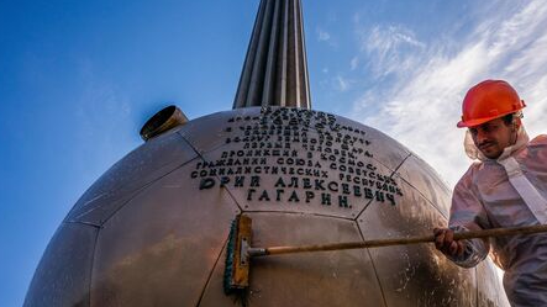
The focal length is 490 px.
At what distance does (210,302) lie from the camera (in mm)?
2885

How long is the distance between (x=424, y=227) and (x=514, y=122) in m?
1.08

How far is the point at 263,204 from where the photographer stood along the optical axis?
131 inches

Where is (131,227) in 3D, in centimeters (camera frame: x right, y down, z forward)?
(-96, 51, 342)

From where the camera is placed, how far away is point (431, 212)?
12.3 feet

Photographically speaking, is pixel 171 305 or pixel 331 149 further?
pixel 331 149

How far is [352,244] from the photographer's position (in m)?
3.03

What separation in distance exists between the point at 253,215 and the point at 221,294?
1.89 ft

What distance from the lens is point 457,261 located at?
3232 mm

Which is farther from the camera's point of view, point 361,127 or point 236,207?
point 361,127

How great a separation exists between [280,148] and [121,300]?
1562 millimetres

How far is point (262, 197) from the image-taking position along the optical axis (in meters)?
3.36

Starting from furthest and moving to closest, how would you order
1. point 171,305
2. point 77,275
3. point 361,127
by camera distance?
point 361,127
point 77,275
point 171,305

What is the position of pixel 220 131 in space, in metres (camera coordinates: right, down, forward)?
(-0.44, -0.19, 4.24)

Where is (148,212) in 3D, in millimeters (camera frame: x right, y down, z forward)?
(-856, 411, 3459)

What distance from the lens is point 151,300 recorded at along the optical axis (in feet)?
9.79

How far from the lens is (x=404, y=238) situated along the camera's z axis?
313 cm

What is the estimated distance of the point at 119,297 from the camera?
309 centimetres

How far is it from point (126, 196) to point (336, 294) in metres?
1.78

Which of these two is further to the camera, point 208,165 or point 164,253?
point 208,165

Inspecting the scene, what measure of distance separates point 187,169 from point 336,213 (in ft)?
3.95

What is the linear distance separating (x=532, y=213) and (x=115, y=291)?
2.76m

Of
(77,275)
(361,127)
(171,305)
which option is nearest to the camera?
(171,305)
